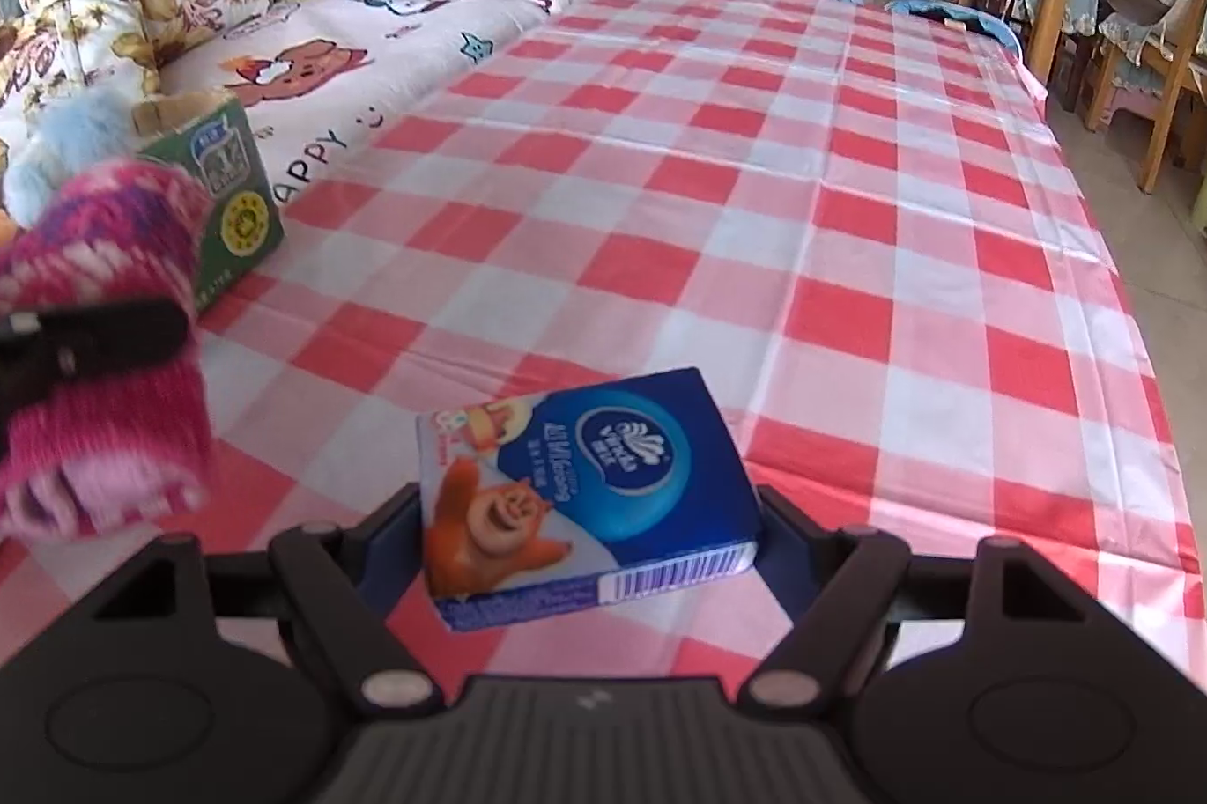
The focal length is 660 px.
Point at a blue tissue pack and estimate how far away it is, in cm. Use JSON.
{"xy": [598, 494], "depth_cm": 12.2}
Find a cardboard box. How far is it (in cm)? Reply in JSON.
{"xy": [207, 136], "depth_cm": 29.9}
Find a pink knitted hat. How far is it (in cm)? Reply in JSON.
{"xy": [109, 454], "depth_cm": 13.0}
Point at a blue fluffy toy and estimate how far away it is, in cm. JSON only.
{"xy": [85, 129], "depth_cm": 27.2}
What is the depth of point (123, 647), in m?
0.05
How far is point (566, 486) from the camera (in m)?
0.12
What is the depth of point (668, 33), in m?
0.66
